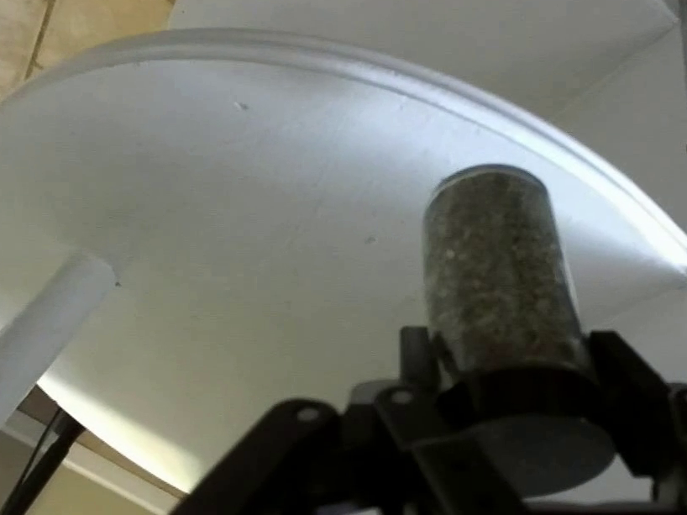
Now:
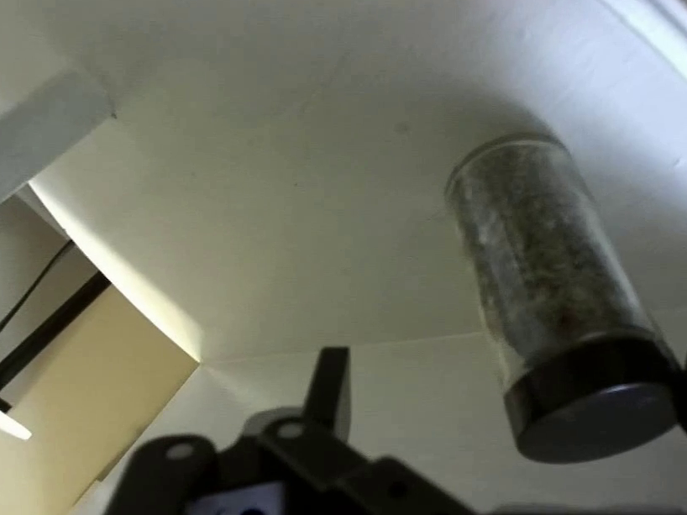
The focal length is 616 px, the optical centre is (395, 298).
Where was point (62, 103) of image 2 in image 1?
[75, 283]
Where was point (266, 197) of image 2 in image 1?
[261, 320]
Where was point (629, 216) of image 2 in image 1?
hidden
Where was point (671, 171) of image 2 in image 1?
[567, 226]
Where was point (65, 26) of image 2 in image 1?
[73, 222]
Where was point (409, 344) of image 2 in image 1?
hidden
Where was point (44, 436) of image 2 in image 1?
out of view
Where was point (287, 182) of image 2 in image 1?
[279, 303]
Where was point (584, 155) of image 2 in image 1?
hidden
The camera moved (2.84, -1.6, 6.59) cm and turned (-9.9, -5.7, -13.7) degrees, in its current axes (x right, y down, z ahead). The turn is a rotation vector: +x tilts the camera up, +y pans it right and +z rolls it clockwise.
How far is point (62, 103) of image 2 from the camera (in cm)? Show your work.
In image 1: (75, 283)
Lens distortion: small
Without the rotation = (75, 283) rotated by (9.9, 5.7, 13.7) degrees = (166, 111)
Shift in x = 166 - 62 = 104 px
Pixels from centre = 166 - 395 = -229 px
Depth = (focal length * move right - pixels from centre * move ahead) / shift = (616 * 2.84 - (-229) * 6.59) / 104 = (1749.44 - (-1509.11)) / 104 = 3258.55 / 104 = 31.3 cm
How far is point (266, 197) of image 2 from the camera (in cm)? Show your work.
In image 1: (261, 320)
Lens distortion: small
Without the rotation = (261, 320) rotated by (9.9, 5.7, 13.7) degrees = (334, 189)
Shift in x = 334 - 266 = 68 px
Pixels from centre = 334 - 395 = -61 px
Depth = (focal length * move right - pixels from centre * move ahead) / shift = (616 * 2.84 - (-61) * 6.59) / 68 = (1749.44 - (-401.99)) / 68 = 2151.43 / 68 = 31.6 cm
